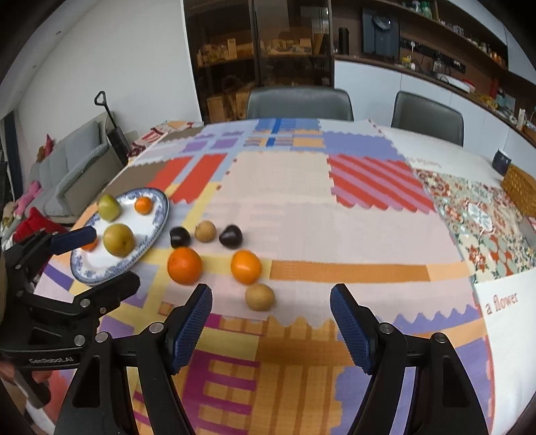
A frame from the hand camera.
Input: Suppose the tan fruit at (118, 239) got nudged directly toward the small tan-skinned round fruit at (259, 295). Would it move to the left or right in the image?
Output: right
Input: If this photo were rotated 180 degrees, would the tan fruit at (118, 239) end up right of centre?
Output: yes
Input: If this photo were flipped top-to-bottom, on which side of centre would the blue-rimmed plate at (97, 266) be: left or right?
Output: left
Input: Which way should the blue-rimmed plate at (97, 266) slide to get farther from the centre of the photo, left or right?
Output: left
